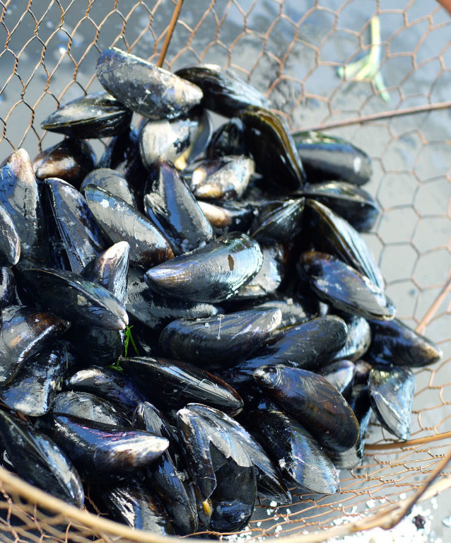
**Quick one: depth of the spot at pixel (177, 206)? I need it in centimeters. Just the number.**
43.1

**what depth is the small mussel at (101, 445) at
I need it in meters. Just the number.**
0.361

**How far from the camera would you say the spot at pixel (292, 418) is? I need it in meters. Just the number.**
0.404

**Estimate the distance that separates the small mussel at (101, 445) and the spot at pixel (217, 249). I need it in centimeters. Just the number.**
12.3

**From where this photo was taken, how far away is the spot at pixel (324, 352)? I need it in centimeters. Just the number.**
42.5

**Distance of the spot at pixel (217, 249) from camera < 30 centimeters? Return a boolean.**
False

